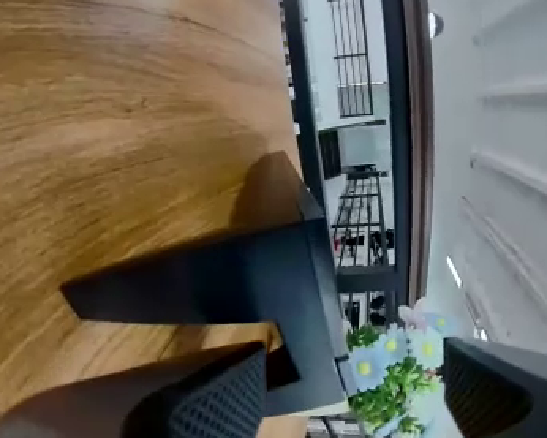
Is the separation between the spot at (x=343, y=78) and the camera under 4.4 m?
No.
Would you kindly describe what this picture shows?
A sideways view from a gripper shows a dark, angular object on a wooden surface, with a flowering plant and a window looking out onto railings nearby.
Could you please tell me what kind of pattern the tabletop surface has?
A wood grain pattern
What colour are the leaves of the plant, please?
The leaves are green.
